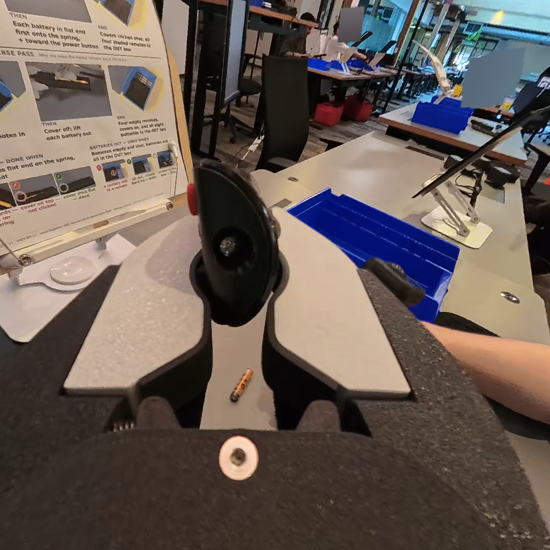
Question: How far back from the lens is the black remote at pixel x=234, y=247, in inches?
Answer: Depth: 3.2 in.

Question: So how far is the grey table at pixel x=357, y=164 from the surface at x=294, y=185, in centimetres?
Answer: Best guess: 51.4 cm.

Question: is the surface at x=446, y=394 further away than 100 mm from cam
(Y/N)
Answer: N

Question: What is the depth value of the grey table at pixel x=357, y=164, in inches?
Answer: Its depth is about 52.5 in.

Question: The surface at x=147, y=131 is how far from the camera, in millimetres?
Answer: About 394 mm.

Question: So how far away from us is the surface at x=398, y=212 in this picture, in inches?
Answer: Around 41.0 in.

